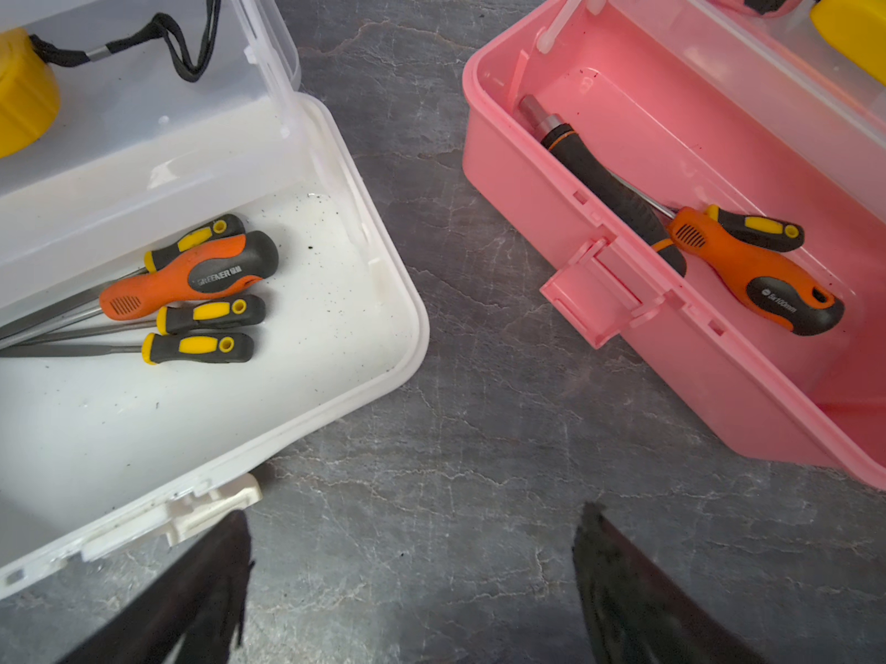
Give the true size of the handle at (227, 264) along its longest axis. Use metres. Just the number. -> 0.105
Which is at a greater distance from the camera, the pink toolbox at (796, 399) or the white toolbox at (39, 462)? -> white toolbox
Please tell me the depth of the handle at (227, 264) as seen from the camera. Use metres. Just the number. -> 0.212
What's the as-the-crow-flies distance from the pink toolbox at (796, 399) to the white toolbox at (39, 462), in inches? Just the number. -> 14.9
